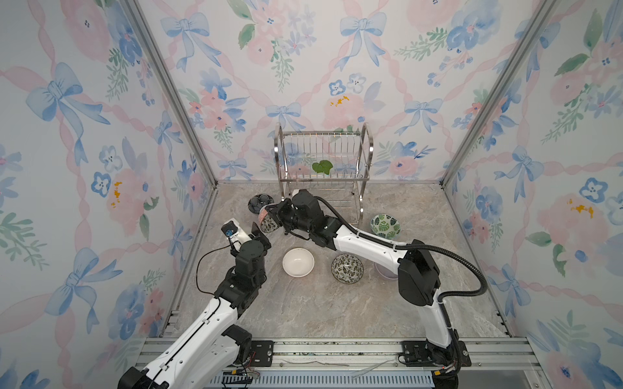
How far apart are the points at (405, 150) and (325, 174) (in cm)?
48.3
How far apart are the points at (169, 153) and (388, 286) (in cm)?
96.0
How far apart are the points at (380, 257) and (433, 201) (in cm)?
73.9
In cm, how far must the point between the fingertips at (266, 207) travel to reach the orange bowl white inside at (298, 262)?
26.2
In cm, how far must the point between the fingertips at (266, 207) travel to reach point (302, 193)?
19.7
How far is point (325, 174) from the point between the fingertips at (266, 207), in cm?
24.2
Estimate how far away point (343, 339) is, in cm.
78.8
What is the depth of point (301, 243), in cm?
100.9
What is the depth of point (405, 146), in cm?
111.3
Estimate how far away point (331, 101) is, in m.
0.960
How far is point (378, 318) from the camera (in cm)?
82.8
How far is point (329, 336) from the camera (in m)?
0.790
